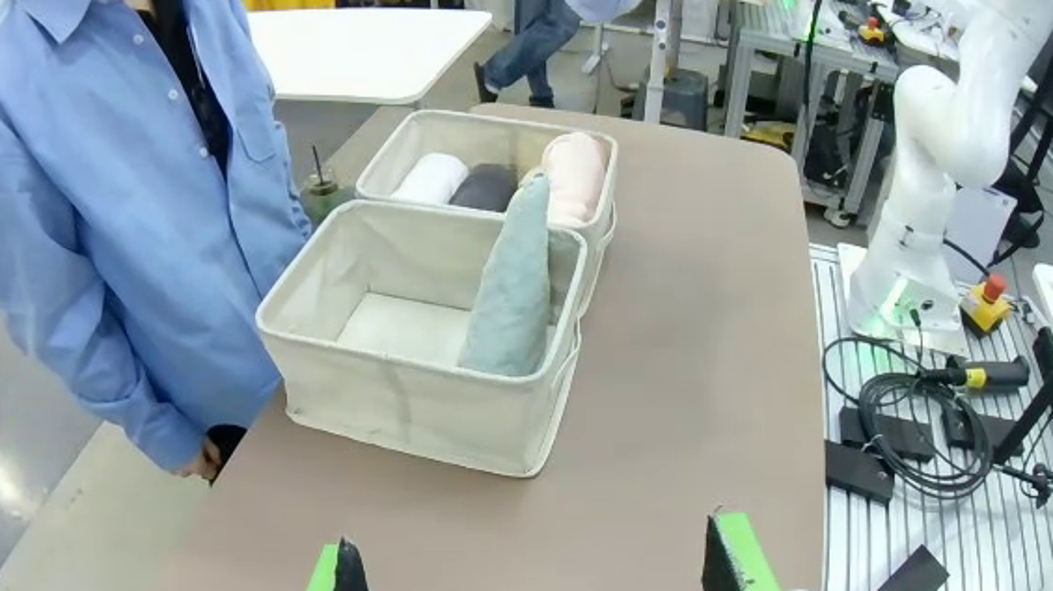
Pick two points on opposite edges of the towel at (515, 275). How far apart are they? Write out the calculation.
Actual size ≈ 6.4 cm
Endpoints: (485, 268), (548, 284)
Size in pixels = sqrt((548 - 485)^2 + (284 - 268)^2) = 65 px
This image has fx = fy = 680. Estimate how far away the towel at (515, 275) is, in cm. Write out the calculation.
Distance = focal length * actual size / size in pixels = 680 * 6.4 / 65 = 67.0 cm
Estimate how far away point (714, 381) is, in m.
0.715
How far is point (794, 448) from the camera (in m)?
0.647
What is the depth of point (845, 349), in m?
0.937
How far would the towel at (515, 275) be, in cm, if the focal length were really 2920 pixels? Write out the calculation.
Distance = focal length * actual size / size in pixels = 2920 * 6.4 / 65 = 287.5 cm
